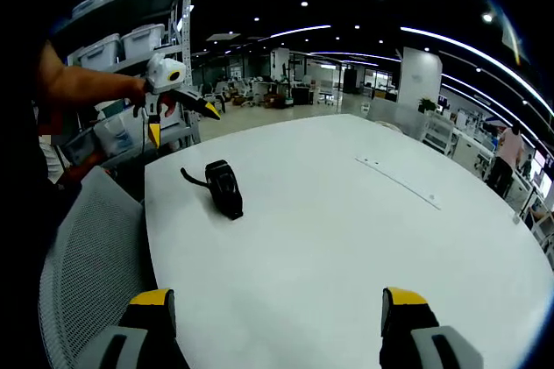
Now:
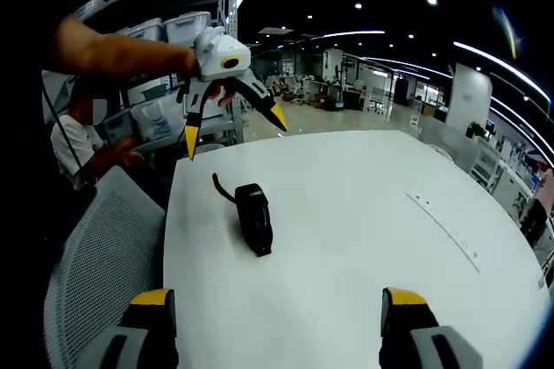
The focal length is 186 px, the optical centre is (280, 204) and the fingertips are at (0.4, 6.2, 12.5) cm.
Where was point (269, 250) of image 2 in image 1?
[241, 212]
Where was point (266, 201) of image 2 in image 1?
[232, 172]
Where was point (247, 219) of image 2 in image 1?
[218, 188]
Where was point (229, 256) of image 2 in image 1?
[206, 225]
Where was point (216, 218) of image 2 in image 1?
[190, 200]
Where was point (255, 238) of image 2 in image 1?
[227, 205]
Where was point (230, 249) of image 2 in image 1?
[206, 218]
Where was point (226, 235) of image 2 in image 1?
[201, 210]
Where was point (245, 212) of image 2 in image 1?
[216, 182]
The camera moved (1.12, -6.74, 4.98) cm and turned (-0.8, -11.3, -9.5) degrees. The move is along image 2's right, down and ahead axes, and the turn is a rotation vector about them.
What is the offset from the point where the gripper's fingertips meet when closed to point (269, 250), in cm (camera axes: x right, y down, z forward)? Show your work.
Same point in image 1: (241, 212)
Lens distortion: small
With the camera's turn undone = (241, 212) rotated by (0.8, 11.3, 9.5) degrees = (278, 206)
Shift in y = 206 - 250 = -44 px
Pixels from centre = 206 - 204 = 2 px
Depth = (focal length × move down - pixels from centre × move ahead) / shift = (186 × (-6.74) - 2 × 4.98) / (-44) = (-1253.64 - 9.96) / (-44) = -1263.6 / (-44) = 28.7 cm
Right of the camera = (x - centre x) × depth / focal length = (269 - 280) × 28.7 / 186 = -1.7 cm
Down from the camera = (y - centre y) × depth / focal length = (250 - 204) × 28.7 / 186 = 7.1 cm
Offset = (right, down, depth) - fingertips = (-1.7, 7.1, 28.7) - (0.4, 6.2, 12.5) = (-2.1, 0.9, 16.2) cm
Between the fingers? no
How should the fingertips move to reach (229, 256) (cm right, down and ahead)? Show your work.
Same point in image 1: (206, 225)
Lens distortion: too large to triangulate
Depth ≈ 28.6 cm
Right of the camera ≈ -8.3 cm
Down from the camera ≈ 8.4 cm
Offset = (right, down, depth) - fingertips = (-8.3, 8.4, 28.6) - (0.4, 6.2, 12.5) = (-8.7, 2.2, 16.1) cm
Between the fingers? no
